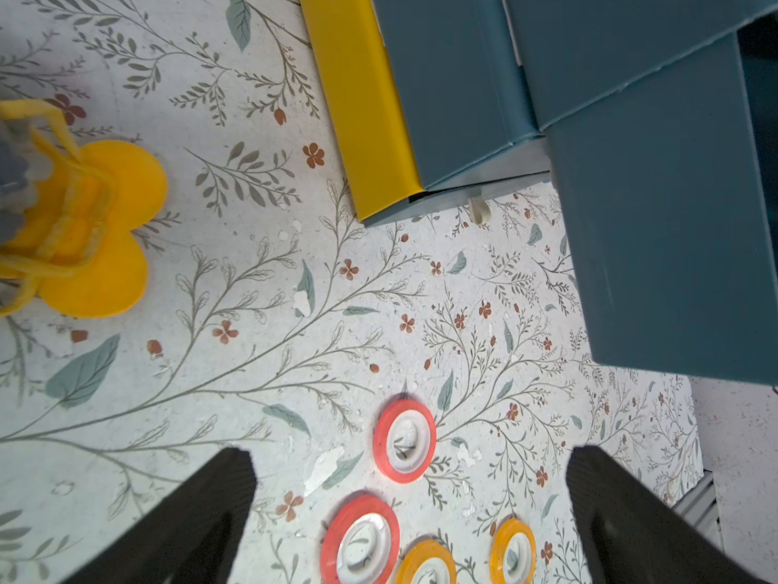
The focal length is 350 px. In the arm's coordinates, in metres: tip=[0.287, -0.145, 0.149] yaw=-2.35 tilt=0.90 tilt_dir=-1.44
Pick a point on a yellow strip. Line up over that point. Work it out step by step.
Yellow strip: at (358, 85)
Where the gripper would land: (270, 398)
Gap right in the image ≈ 0.025 m
Gap up in the image ≈ 0.175 m
Image right, in the arm's axes = (cos(yaw), sin(yaw)) = (cos(-2.35), sin(-2.35)) = (-0.703, -0.711)
Image up, in the arm's axes = (-sin(yaw), cos(yaw)) = (0.711, -0.703)
Move = gap right × image right + gap up × image up = 0.025 × (-0.703, -0.711) + 0.175 × (0.711, -0.703) = (0.107, -0.141) m
Target = tip + move = (0.287, -0.145) + (0.107, -0.141) = (0.394, -0.286) m
Length of the move = √(0.107² + (-0.141)²) = 0.177 m
Lined up already (within 0.02 m)? 0.177 ≥ 0.02, so no
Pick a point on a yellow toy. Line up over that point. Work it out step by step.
Yellow toy: at (74, 256)
Where the gripper would land: (270, 398)
Gap right in the image ≈ -0.092 m
Gap up in the image ≈ 0.066 m
Image right, in the arm's axes = (cos(yaw), sin(yaw)) = (cos(-2.35), sin(-2.35)) = (-0.703, -0.711)
Image up, in the arm's axes = (-sin(yaw), cos(yaw)) = (0.711, -0.703)
Move = gap right × image right + gap up × image up = -0.092 × (-0.703, -0.711) + 0.066 × (0.711, -0.703) = (0.112, 0.019) m
Target = tip + move = (0.287, -0.145) + (0.112, 0.019) = (0.399, -0.126) m
Length of the move = √(0.112² + 0.019²) = 0.114 m
Lined up already (within 0.02 m)? 0.114 ≥ 0.02, so no
